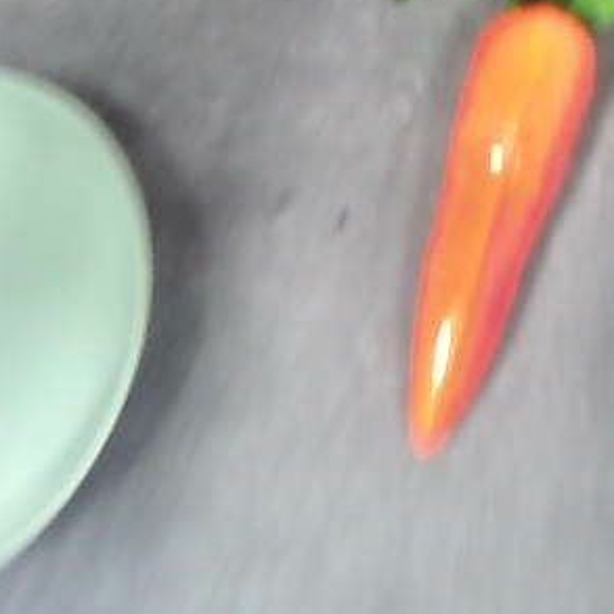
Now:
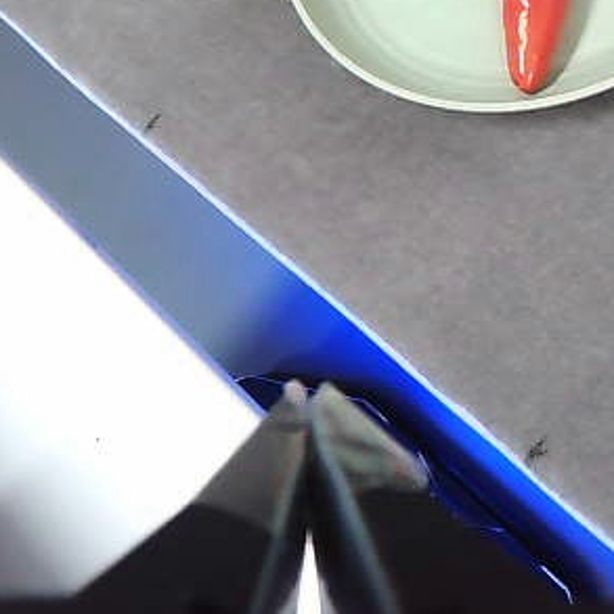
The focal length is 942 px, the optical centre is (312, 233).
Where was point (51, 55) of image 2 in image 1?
out of view
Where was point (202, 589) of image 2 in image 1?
on the gripper
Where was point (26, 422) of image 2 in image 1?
out of view
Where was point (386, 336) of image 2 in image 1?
out of view
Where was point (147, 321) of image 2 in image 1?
out of view
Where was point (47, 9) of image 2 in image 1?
out of view
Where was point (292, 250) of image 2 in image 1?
out of view
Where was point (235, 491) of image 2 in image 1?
on the gripper
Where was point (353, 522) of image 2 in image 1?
on the gripper
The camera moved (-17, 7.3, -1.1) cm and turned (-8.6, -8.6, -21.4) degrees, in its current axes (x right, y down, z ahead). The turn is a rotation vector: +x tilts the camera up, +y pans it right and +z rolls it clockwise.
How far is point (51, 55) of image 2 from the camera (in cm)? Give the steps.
Same point in image 1: out of view, so can't triangulate
Depth ≈ 45.3 cm
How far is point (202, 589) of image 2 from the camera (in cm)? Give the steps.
Same point in image 1: it moves with the camera, so can't triangulate
Depth ≈ 8.0 cm
